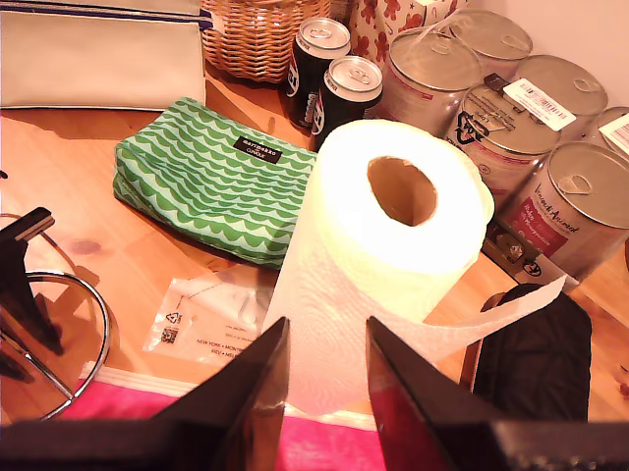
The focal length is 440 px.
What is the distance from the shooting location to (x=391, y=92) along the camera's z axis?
0.469 m

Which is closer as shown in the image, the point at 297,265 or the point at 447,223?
the point at 447,223

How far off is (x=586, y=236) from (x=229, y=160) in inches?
13.85

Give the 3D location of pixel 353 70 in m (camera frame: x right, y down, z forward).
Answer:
(0.032, -0.167, 0.444)

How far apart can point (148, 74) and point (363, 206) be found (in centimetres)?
38.8

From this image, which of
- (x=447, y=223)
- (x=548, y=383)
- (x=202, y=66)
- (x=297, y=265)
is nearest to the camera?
(x=447, y=223)

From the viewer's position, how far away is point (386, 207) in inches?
10.52

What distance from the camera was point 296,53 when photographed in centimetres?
47.4

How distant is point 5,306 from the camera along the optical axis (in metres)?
0.331

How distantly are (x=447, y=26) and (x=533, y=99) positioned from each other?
130 mm

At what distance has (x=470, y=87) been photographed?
17.75 inches

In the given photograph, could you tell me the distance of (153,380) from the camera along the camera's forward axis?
1.172 ft

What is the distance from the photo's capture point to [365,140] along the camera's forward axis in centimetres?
24.2

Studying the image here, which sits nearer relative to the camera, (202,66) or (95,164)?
(95,164)

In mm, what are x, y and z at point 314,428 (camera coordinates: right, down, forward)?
(-5, 152, 355)

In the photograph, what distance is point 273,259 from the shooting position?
408 millimetres

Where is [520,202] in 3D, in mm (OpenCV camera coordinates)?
(196, -35, 439)

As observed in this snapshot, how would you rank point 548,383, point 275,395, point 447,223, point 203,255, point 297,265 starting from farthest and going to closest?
1. point 203,255
2. point 548,383
3. point 297,265
4. point 447,223
5. point 275,395

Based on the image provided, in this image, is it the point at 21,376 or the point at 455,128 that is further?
the point at 455,128

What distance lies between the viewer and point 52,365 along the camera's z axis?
1.154ft

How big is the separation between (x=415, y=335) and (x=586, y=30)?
48.8 cm

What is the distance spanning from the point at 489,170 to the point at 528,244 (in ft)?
0.271

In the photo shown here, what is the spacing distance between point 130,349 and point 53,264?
11.1cm
